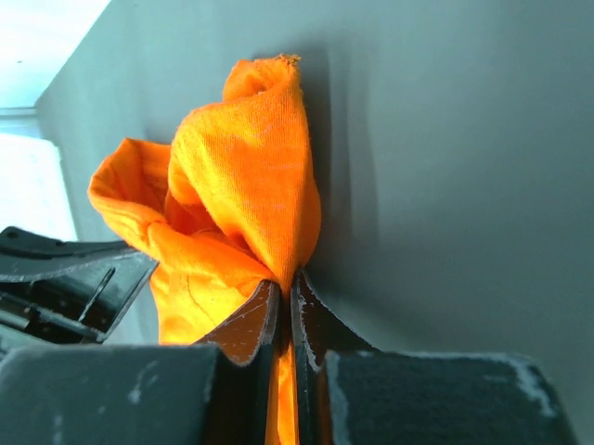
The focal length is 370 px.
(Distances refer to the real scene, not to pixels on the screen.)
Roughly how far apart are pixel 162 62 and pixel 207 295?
0.131m

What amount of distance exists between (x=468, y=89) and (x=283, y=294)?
78mm

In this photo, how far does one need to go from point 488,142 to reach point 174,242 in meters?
0.132

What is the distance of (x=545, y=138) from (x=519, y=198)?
0.014 m

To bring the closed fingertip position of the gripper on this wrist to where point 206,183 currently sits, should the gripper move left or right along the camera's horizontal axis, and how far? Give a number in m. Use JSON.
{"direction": "left", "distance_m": 0.030}

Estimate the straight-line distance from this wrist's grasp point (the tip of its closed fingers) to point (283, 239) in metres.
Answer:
0.029

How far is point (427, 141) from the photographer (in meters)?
0.096

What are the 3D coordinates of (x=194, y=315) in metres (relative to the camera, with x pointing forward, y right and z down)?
(0.194, -0.055, 0.048)

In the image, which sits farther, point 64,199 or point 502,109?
point 64,199

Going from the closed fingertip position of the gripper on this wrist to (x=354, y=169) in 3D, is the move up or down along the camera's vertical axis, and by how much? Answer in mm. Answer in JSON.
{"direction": "up", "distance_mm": 38}

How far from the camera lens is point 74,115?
384 mm

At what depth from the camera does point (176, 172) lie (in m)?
0.155

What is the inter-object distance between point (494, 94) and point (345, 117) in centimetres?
4.4

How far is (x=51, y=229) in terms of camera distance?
0.515 metres

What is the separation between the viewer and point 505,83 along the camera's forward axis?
7.9 cm

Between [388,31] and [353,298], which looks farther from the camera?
[353,298]

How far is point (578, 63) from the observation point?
0.069m

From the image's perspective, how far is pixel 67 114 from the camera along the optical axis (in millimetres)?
409

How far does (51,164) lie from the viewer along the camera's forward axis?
19.90 inches

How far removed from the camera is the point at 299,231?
0.411 feet

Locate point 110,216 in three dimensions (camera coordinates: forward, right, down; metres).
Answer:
(0.201, -0.104, -0.005)

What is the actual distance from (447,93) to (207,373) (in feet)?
0.280

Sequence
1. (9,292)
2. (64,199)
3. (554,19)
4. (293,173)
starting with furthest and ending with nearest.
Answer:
(64,199) > (9,292) > (293,173) > (554,19)

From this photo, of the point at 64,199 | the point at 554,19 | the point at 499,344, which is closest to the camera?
the point at 554,19

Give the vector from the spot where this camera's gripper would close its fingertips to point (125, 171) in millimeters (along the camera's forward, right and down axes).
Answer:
(77, -103, -54)

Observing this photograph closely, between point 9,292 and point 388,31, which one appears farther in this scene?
point 9,292

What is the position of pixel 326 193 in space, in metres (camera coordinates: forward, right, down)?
(0.128, 0.010, -0.011)
